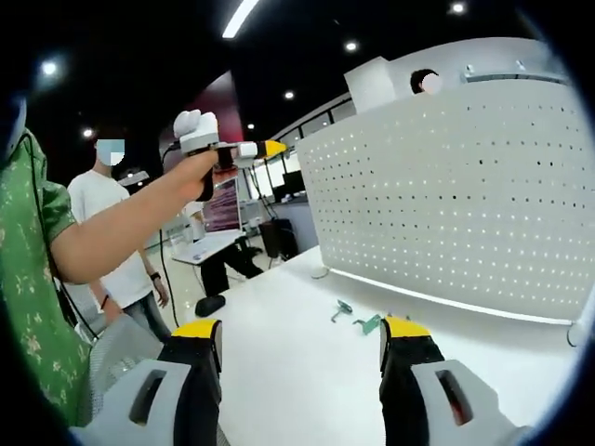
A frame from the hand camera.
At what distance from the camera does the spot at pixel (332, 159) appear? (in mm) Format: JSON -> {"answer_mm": 409}
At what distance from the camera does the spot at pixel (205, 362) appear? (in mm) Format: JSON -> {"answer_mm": 63}
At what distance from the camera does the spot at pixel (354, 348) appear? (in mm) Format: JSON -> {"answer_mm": 271}
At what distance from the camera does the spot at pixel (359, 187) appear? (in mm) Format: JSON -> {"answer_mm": 379}
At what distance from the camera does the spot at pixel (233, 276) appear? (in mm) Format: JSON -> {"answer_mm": 2815}
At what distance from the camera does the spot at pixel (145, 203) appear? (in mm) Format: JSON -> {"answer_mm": 217}
